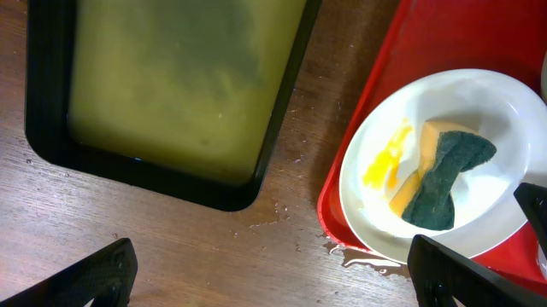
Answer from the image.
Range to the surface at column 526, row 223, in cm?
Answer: Looks like 25.8 cm.
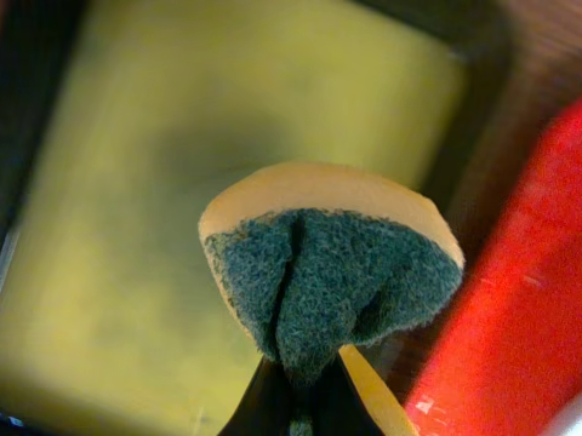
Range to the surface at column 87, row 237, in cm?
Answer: Looks like 19.7 cm.
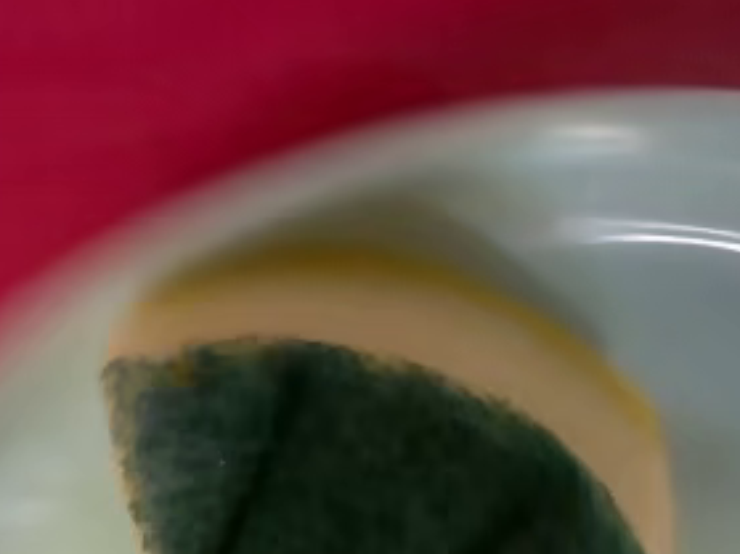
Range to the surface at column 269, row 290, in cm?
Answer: Looks like 9.4 cm.
